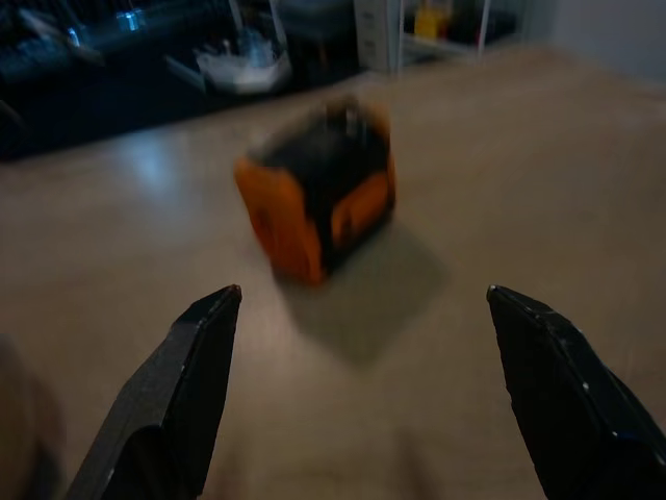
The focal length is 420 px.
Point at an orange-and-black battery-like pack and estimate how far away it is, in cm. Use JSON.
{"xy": [317, 199], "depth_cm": 21.7}
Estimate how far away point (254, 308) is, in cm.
24.5
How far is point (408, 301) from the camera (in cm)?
23.4
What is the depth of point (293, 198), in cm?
20.9
